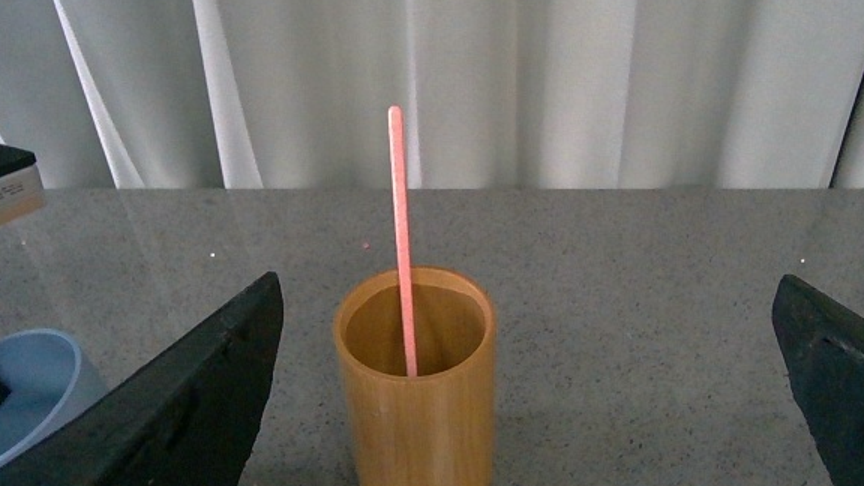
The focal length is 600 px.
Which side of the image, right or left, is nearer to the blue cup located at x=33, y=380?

Left.

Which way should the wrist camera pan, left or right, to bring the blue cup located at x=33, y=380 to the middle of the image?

Left.

